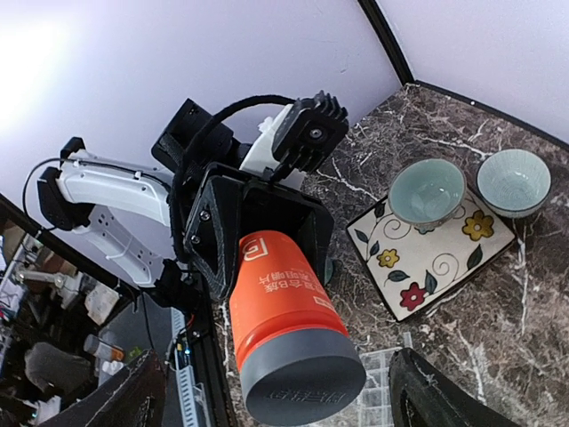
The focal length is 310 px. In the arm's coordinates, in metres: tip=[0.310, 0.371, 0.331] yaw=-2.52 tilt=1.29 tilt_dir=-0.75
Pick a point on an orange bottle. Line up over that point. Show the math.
Orange bottle: pixel (300, 368)
Where the gripper would land: (286, 372)
Offset right in the picture ≈ 0.005 m
Offset up in the picture ≈ 0.002 m
Picture right, in the arm's axes = (cos(yaw), sin(yaw)) = (cos(-2.52), sin(-2.52)) = (-0.813, -0.582)
Picture up, in the arm's axes = (-sin(yaw), cos(yaw)) = (0.582, -0.813)
Move = offset right · picture right + offset up · picture up = 0.005 · (-0.813, -0.582) + 0.002 · (0.582, -0.813) = (-0.003, -0.005) m
Goal = tip + move = (0.310, 0.371) + (-0.003, -0.005) = (0.307, 0.366) m
Distance to move = √((-0.003)² + (-0.005)²) = 0.006 m
Lined up before the move (within 0.02 m)? 0.006 < 0.02, so yes
